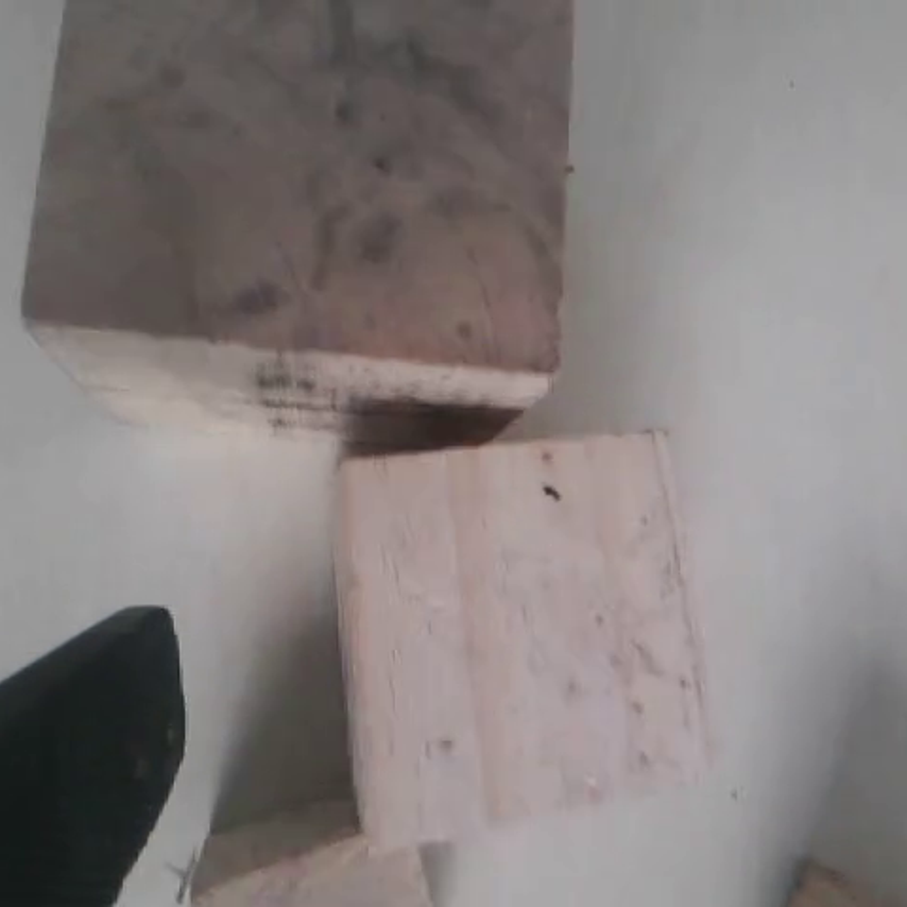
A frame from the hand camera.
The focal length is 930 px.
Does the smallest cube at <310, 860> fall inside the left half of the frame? yes
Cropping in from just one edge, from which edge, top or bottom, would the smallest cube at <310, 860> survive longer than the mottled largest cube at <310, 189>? top
